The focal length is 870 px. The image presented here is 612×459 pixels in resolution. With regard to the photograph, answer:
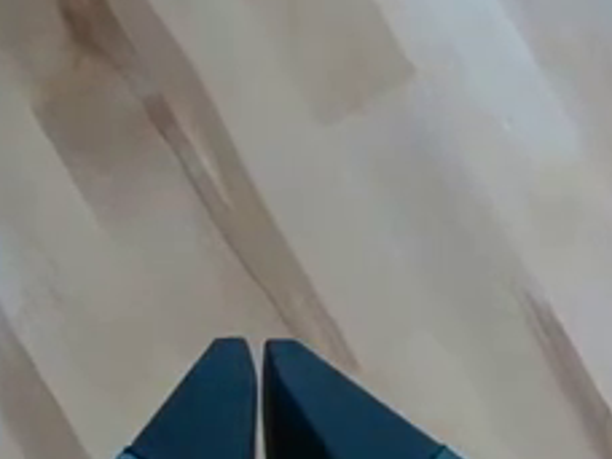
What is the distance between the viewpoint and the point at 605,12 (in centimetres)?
35.4

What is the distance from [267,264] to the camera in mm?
318

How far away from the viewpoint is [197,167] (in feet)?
1.036

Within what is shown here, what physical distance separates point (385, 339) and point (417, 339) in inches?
0.48

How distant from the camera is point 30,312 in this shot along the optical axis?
0.299 m

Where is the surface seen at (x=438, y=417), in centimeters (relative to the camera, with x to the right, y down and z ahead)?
(4.8, 6.9, 32.7)

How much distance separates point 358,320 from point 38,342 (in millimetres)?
115

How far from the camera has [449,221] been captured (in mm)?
334

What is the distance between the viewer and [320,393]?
0.292ft

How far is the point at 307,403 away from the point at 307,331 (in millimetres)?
235

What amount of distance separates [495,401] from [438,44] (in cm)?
13.5

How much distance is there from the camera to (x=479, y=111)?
340 millimetres

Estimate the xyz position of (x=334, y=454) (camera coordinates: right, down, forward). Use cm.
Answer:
(0.2, 1.9, 7.6)

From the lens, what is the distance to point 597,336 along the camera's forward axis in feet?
1.125

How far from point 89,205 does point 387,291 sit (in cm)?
11.3

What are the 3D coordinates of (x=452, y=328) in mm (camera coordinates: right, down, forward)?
(53, 37, 331)

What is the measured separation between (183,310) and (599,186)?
165 millimetres

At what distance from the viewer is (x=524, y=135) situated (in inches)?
13.52
